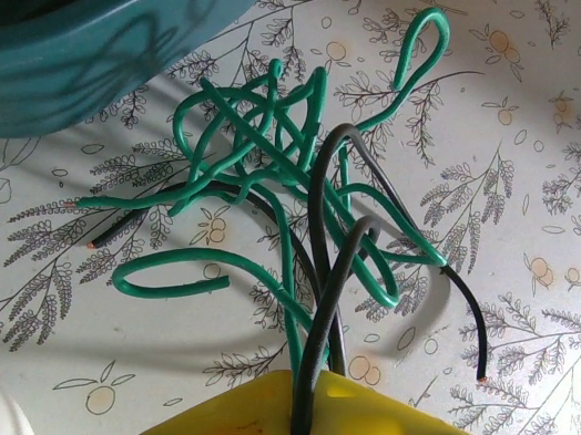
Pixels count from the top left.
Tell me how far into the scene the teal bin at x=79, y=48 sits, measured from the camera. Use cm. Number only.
9.6
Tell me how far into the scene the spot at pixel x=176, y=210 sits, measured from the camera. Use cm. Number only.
14.9
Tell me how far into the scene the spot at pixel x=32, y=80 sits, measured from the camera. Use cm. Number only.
9.9
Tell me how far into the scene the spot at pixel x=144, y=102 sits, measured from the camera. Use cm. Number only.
15.6
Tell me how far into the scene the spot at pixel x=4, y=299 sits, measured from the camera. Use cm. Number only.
12.8
